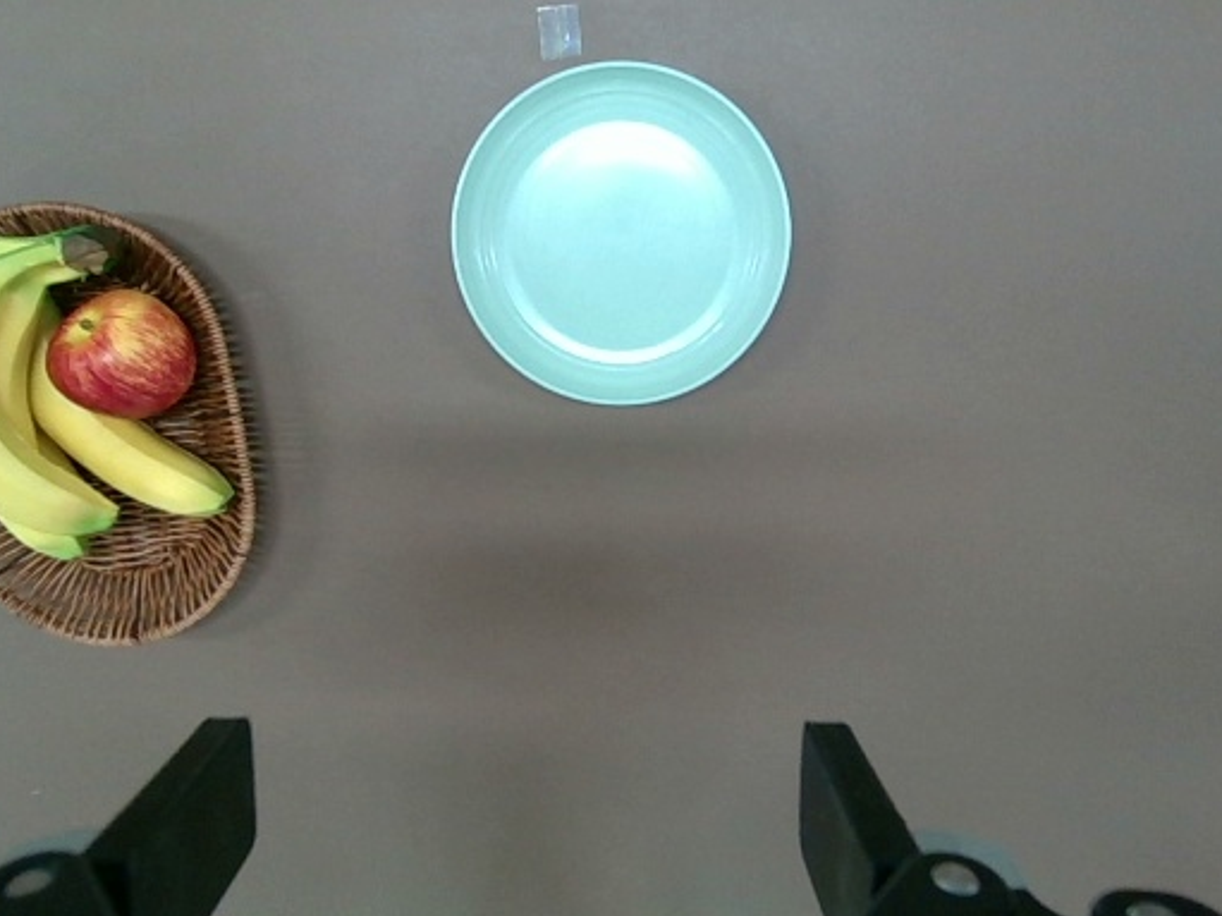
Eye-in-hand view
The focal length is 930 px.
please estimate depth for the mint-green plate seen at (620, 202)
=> 55.2 centimeters
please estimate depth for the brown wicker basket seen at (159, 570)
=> 60.4 centimeters
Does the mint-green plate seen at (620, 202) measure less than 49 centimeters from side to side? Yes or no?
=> Yes
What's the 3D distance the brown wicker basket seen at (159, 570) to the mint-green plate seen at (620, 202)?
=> 38.2 centimeters
